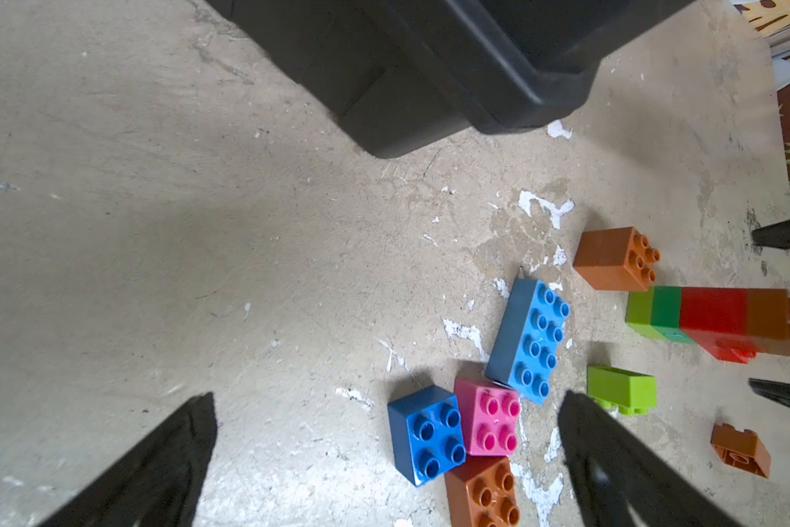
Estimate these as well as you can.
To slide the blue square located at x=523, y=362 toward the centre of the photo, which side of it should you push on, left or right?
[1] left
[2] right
[2]

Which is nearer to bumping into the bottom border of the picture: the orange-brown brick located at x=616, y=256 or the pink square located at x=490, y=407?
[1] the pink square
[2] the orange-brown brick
[1]

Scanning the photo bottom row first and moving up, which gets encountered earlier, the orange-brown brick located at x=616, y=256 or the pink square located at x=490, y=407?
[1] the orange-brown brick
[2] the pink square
[2]

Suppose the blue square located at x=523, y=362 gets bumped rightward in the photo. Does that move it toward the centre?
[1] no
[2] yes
[1]

